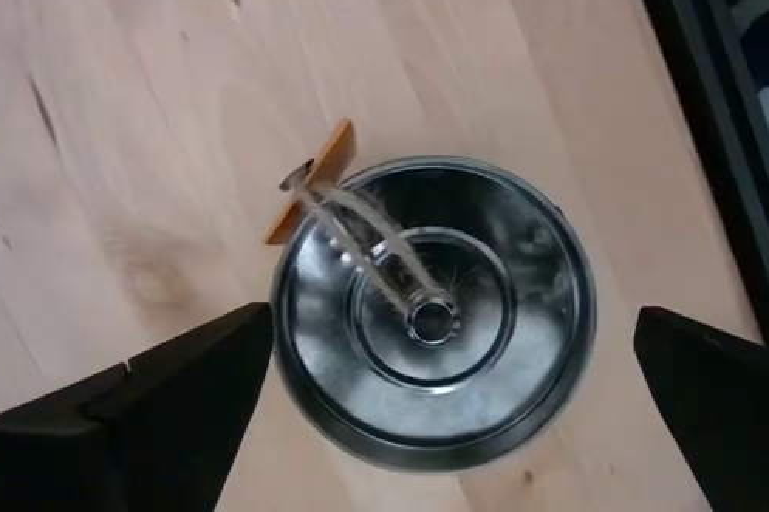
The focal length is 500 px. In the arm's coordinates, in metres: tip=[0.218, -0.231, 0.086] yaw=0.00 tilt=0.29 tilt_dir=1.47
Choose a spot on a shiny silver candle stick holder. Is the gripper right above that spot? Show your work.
Shiny silver candle stick holder: at (432, 319)
Spot straight below the gripper: (449, 323)
Offset right in the picture ≈ -0.004 m
Offset up in the picture ≈ 0.001 m
Picture right, in the arm's axes = (cos(yaw), sin(yaw)) = (cos(0.00), sin(0.00)) = (1.000, 0.000)
Picture up, in the arm's axes = (-sin(yaw), cos(yaw)) = (0.000, 1.000)
Move = offset right * picture right + offset up * picture up = -0.004 * (1.000, 0.000) + 0.001 * (0.000, 1.000) = (-0.004, 0.001) m
Goal = tip + move = (0.218, -0.231) + (-0.004, 0.001) = (0.214, -0.230) m
Length of the move = sqrt((-0.004)^2 + 0.001^2) = 0.004 m
Lined up (within 0.02 m)? 0.004 < 0.02, so yes
